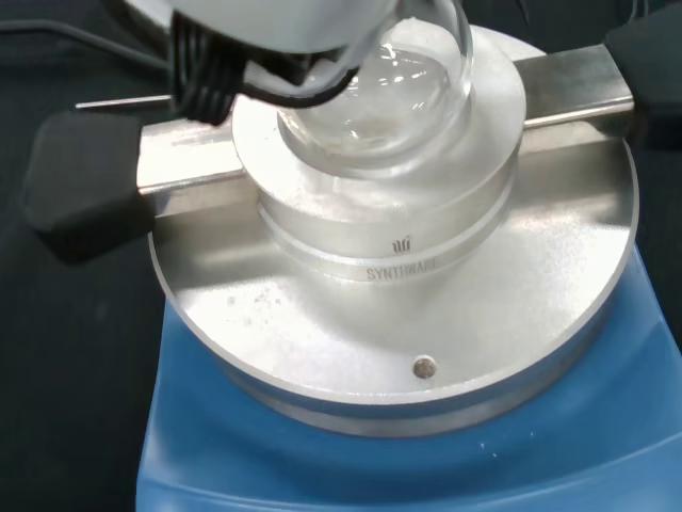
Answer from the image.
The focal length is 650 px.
Q1. quick q: the surface at (269, 417) farther from cam than the surface at (60, 467)?
A1. No.

Q2. Given the surface at (289, 415) and the surface at (391, 188), return the one closer to the camera. Answer in a sentence.
A2. The nearer to the camera, of the surface at (289, 415) and the surface at (391, 188), is the surface at (391, 188).

Q3. What's the distance to the surface at (519, 240) from the camera position? Answer in a sentence.
A3. The surface at (519, 240) appears at a camera distance of 0.178 m.

Q4. What distance separates the surface at (172, 155) from the camera? Answer in a sentence.
A4. The range from the camera to the surface at (172, 155) is 0.179 m.

